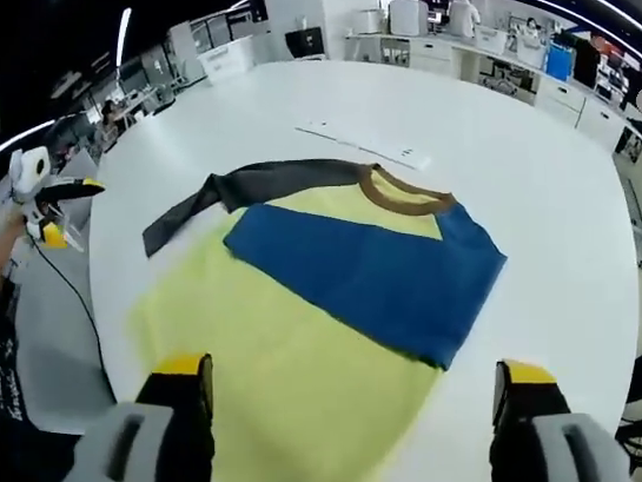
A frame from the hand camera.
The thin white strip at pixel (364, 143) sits 41.9 cm from the camera.
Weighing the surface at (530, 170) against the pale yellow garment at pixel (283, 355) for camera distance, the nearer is the pale yellow garment at pixel (283, 355).
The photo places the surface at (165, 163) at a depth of 56.1 cm.
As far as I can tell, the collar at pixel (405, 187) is 32.5 cm from the camera.
